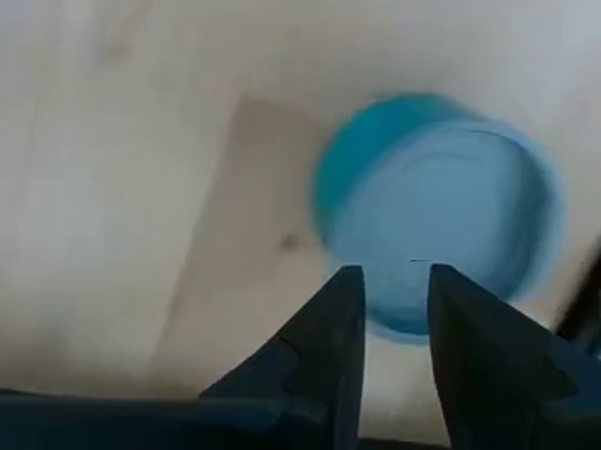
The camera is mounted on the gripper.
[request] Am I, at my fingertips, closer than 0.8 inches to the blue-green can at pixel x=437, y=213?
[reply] no
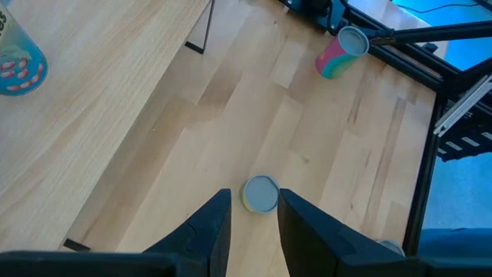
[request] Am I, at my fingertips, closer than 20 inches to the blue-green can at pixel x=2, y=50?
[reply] yes
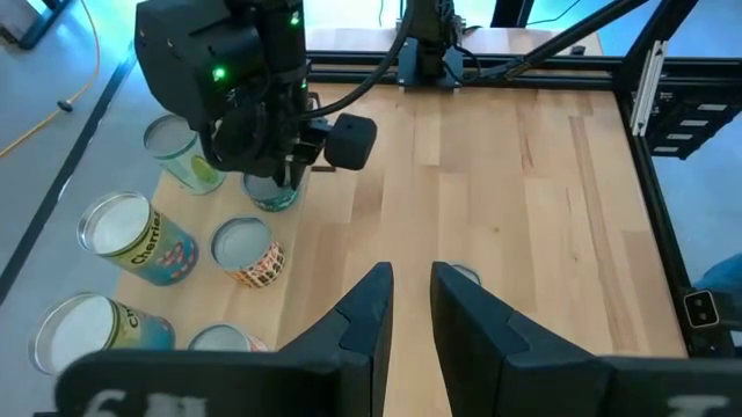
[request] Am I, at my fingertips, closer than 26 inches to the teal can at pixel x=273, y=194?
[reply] yes
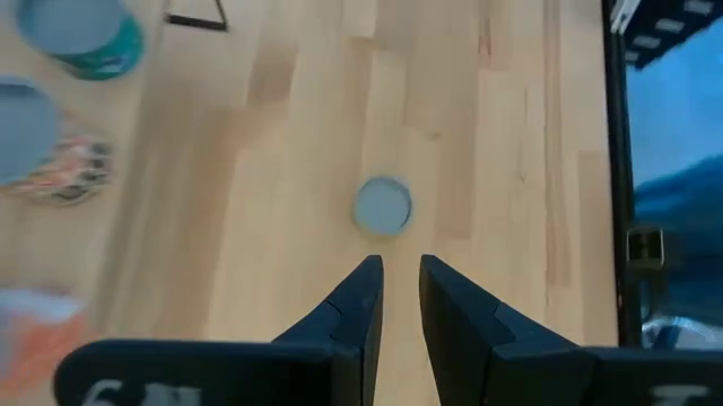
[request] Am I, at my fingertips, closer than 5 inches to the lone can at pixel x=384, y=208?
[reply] no
